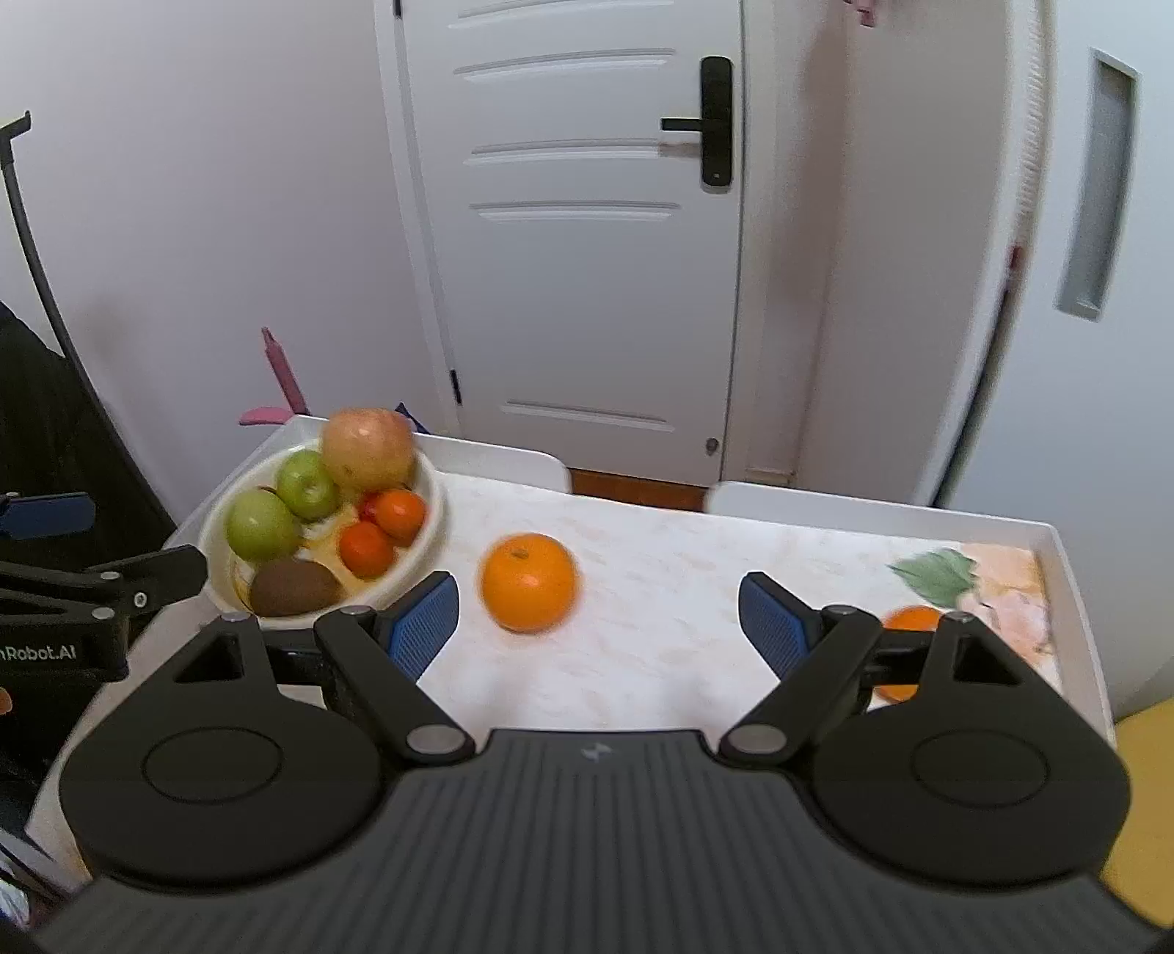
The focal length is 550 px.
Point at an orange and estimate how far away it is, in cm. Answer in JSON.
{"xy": [527, 571], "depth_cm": 30.6}
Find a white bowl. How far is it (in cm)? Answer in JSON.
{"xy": [230, 568], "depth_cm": 34.7}
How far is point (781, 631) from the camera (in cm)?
10.9
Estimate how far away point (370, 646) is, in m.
0.078
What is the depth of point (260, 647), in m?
0.073
